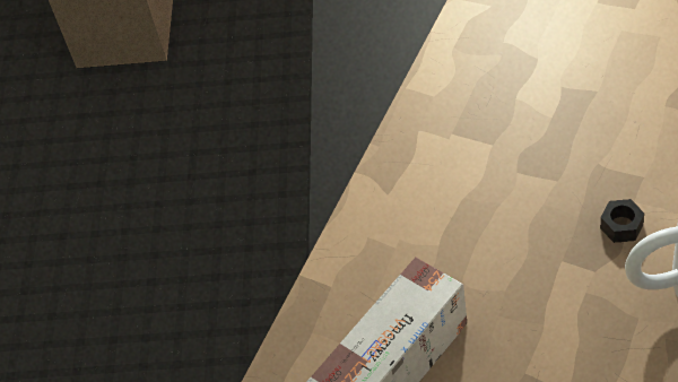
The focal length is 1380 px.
distance from camera to the nut at (625,211) - 0.9 m
point (243,268) distance to camera - 2.1 m
viewer distance to point (649,11) - 1.1 m
the nut at (625,211) / point (145,189) distance - 1.4 m
farther object (point (439,357) | point (257,84)) - Point (257,84)
